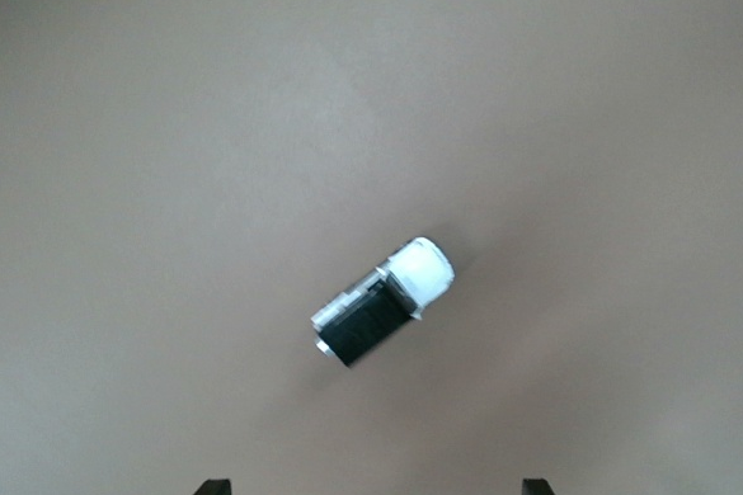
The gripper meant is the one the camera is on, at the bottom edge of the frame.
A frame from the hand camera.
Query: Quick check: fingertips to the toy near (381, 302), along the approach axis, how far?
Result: ~239 mm
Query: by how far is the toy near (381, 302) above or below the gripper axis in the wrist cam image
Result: Up 42 mm
